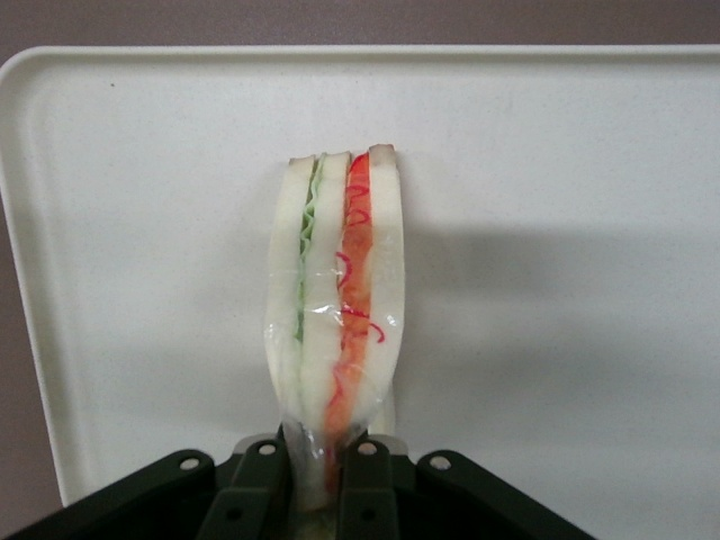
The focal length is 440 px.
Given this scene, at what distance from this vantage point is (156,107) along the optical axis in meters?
0.20

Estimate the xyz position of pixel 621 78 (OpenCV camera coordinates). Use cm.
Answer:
(11.0, -8.4, 18.4)

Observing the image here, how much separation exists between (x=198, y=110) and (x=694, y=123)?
21.8cm

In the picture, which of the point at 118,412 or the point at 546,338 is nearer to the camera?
the point at 546,338

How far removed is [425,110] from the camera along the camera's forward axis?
19.2 centimetres

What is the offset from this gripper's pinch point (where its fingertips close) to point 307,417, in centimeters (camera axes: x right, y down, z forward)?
(-0.5, -0.8, -2.9)

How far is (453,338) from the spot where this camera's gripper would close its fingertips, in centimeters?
8.2

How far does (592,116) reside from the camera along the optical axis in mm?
188

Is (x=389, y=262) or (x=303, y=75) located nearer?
(x=389, y=262)

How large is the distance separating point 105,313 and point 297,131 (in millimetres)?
139

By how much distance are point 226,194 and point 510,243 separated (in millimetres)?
136

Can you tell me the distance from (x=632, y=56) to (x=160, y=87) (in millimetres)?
205

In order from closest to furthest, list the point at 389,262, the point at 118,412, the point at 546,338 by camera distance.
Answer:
the point at 389,262, the point at 546,338, the point at 118,412

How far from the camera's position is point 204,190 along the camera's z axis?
0.21m

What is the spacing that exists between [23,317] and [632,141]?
314mm

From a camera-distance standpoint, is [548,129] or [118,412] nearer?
[548,129]

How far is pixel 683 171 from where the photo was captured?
191 mm

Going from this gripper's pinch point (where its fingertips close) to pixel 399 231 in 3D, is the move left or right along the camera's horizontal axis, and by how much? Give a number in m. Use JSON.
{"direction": "right", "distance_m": 0.026}

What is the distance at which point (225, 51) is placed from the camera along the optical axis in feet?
0.62

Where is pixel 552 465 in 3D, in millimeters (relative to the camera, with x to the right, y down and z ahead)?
(101, 101, 232)

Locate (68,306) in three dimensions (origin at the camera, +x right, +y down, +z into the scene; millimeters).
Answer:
(-155, 16, 227)

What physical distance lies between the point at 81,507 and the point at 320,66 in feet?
0.58

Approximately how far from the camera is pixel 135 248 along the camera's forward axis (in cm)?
21.7

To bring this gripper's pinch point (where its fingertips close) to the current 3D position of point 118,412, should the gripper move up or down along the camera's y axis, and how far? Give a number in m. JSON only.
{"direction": "down", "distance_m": 0.024}

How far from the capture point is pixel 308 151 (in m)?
0.20

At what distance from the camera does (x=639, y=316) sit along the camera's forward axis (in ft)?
0.68

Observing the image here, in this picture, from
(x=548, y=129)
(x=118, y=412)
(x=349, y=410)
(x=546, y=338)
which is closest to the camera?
(x=349, y=410)
